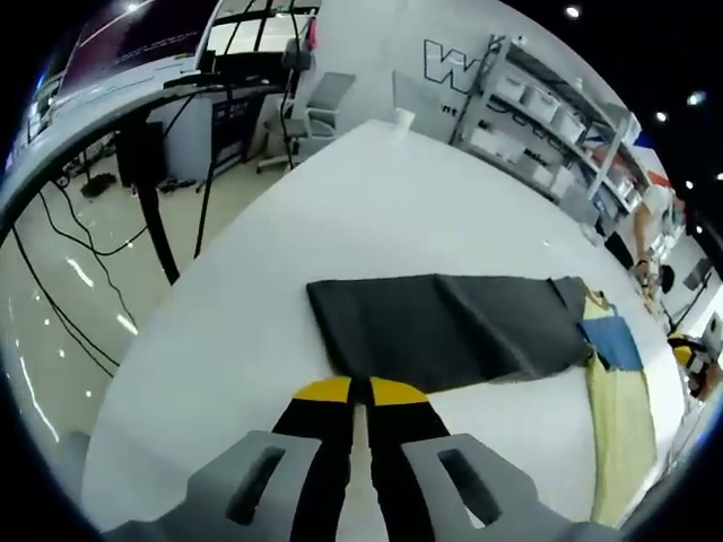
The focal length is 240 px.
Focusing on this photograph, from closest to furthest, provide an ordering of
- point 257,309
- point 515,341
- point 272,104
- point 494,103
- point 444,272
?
point 257,309
point 515,341
point 444,272
point 272,104
point 494,103

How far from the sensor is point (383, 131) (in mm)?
642

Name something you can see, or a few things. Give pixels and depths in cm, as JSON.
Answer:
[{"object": "white table", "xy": [373, 193], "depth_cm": 29.8}, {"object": "white cup", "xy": [403, 117], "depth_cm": 65.3}]

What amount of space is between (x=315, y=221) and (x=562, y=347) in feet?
0.95

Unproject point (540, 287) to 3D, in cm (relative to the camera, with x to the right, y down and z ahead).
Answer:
(22.6, 2.2, 25.0)

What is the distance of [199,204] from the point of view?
51.64 inches

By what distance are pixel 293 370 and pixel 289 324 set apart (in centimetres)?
3.1

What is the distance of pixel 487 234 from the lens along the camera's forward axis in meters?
0.31

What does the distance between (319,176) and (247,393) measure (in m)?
0.27

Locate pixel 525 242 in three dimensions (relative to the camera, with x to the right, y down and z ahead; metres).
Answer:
(0.278, -0.049, 0.349)

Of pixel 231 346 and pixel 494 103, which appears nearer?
pixel 231 346

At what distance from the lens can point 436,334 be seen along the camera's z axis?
0.16m

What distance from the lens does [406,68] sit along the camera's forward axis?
5.605ft

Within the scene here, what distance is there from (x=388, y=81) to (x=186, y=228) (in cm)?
217.6

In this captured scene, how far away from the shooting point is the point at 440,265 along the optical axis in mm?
224

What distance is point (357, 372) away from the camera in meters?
0.13

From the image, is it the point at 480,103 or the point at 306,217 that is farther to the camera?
the point at 480,103

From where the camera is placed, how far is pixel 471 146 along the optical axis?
5.444 feet
